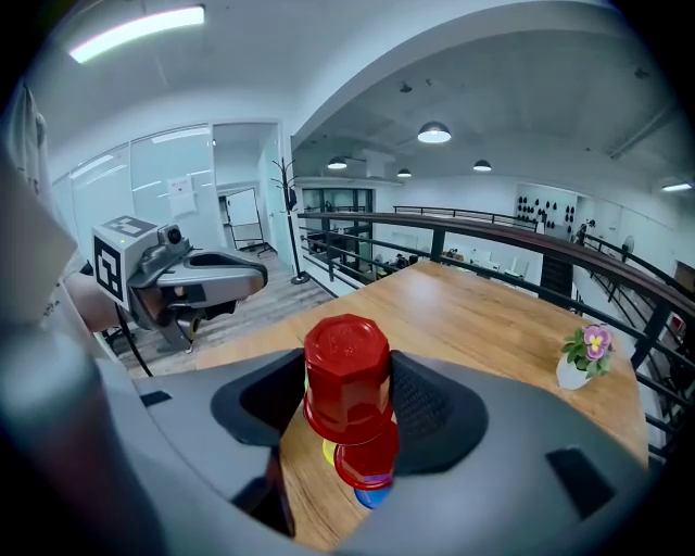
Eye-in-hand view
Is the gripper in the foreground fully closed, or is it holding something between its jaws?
Closed around a red cup
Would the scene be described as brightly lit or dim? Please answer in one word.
Bright
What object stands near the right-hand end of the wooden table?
It is a small potted plant with a pink and yellow flower in a white pot.
Which of these is closer to the viewer: the spot at 433,174 or the railing at 489,234?
The railing at 489,234.
Estimate the distance from the camera to the spot at 305,292. Roughly is fine.
2.1 metres.
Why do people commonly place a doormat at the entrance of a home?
A doormat allows people to wipe dirt and moisture from their shoes before entering.
